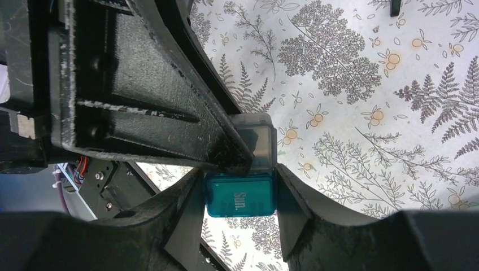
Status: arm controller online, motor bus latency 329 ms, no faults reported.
Query: Please report the left/right offset of the point located at x=264, y=138 from the gripper.
Result: Right: 12 mm.
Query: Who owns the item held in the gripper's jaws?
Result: Can't tell from the photo.
Query: Give the distance from the end effector fingertips to the teal cube located at x=239, y=197.
Result: ~27 mm.
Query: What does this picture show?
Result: A black gripper holds a small teal and grey block above a white surface printed with plants and bees, with some dark equipment and wires at the left.
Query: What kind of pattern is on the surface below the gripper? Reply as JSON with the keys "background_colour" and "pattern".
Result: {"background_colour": "white", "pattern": "plants and bees"}
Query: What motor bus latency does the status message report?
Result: The reported motor bus latency is 329 ms.
